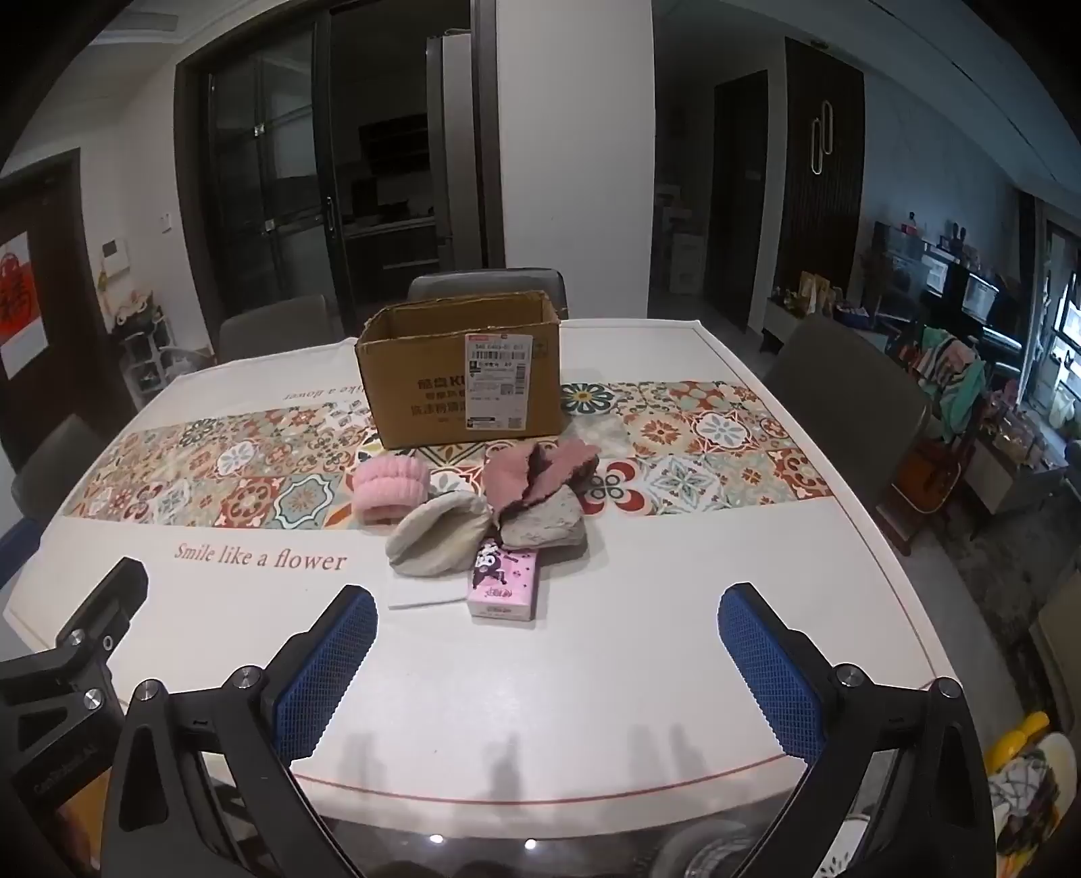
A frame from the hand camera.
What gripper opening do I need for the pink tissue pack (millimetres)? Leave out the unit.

53

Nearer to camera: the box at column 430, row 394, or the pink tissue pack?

pink tissue pack

